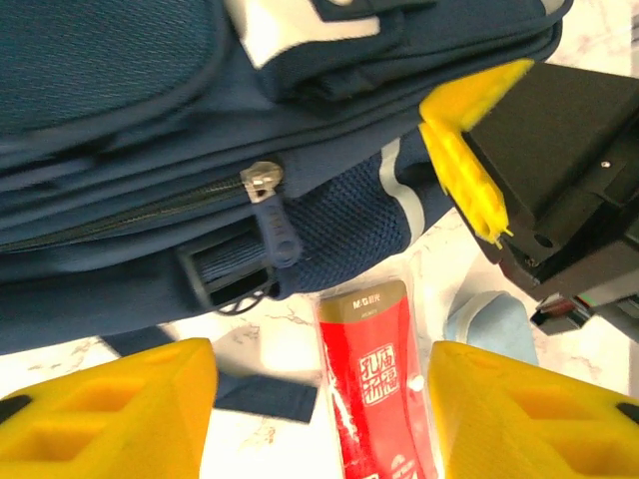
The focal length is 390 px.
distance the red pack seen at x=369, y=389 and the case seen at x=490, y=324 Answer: 0.109 meters
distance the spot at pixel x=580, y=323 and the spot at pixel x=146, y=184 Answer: 0.161 meters
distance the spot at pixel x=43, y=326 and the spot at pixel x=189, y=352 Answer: 0.099 meters
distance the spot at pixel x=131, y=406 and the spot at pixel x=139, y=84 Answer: 0.099 meters
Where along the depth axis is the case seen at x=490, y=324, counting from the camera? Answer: 0.300 meters
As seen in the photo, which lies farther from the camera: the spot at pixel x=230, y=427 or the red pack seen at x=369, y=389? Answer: the red pack seen at x=369, y=389
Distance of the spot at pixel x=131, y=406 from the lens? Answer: 0.062 meters
